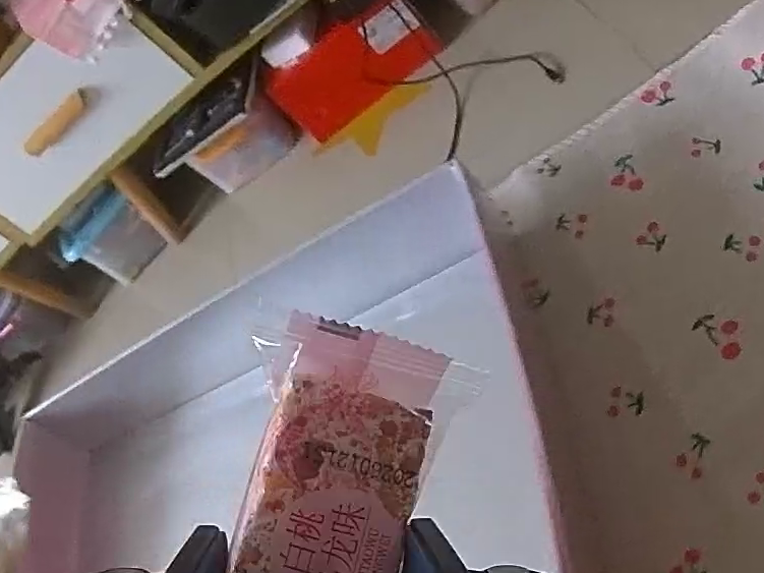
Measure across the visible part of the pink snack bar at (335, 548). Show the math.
Actual span ~ 2.9 cm
Edges: (239, 520), (398, 567)
Span in pixels = sqrt((398 - 239)**2 + (567 - 520)**2) = 166 px
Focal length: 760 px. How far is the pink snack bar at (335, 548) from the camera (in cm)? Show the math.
Depth = focal length * actual span / span in pixels = 760 * 2.9 / 166 = 13.3 cm
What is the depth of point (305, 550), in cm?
12.9
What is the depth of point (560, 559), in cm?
17.3
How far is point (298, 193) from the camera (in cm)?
104.9
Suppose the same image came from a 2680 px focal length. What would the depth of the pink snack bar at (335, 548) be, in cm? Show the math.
Depth = focal length * actual span / span in pixels = 2680 * 2.9 / 166 = 46.8 cm
